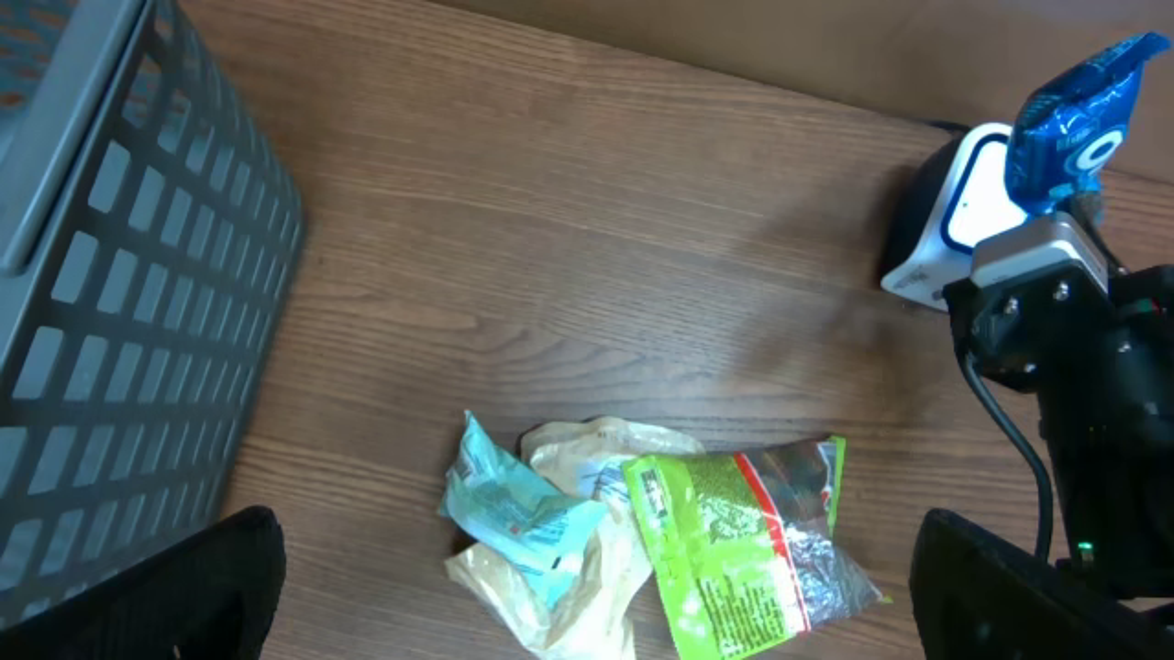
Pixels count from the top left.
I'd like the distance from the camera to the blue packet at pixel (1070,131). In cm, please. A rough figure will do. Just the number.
27
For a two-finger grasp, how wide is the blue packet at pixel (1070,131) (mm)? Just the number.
47
